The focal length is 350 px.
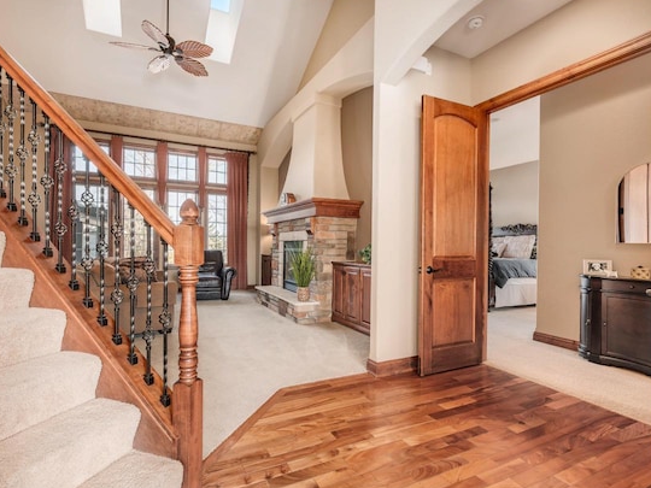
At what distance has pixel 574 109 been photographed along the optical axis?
3.76 metres

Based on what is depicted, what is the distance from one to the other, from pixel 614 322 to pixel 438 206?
6.32 ft

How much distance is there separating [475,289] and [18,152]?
11.3ft

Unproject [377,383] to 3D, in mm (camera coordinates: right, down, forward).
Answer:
(412, 1114, 2747)

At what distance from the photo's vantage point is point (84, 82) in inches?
231

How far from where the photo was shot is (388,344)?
117 inches

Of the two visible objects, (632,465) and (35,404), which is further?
(632,465)

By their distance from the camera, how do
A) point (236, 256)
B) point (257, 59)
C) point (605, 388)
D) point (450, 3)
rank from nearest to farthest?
1. point (450, 3)
2. point (605, 388)
3. point (257, 59)
4. point (236, 256)

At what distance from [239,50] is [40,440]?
6.27 meters

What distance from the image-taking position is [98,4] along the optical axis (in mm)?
5287

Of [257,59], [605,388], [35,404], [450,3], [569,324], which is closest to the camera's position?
[35,404]

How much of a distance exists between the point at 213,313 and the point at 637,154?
5.37 meters

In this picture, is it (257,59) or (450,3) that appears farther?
(257,59)

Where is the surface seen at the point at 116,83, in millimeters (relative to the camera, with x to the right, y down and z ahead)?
(-3708, -2830, 6014)

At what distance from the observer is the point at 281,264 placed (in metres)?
6.40

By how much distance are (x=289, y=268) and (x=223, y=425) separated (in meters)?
4.11

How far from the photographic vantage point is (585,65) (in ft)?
8.64

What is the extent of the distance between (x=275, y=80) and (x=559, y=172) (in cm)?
494

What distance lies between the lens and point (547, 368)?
3143 millimetres

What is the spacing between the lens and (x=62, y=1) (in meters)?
4.94

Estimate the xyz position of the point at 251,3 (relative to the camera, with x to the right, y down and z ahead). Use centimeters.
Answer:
(-116, -372, 534)

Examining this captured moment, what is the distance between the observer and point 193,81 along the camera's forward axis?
6.32m

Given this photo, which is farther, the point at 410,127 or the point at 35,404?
the point at 410,127
